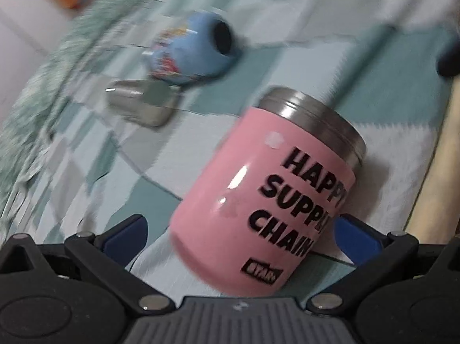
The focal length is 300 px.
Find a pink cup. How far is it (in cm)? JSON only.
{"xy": [281, 177], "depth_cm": 13.8}
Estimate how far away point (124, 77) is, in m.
0.610
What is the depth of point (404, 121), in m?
0.175
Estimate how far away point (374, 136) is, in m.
0.186
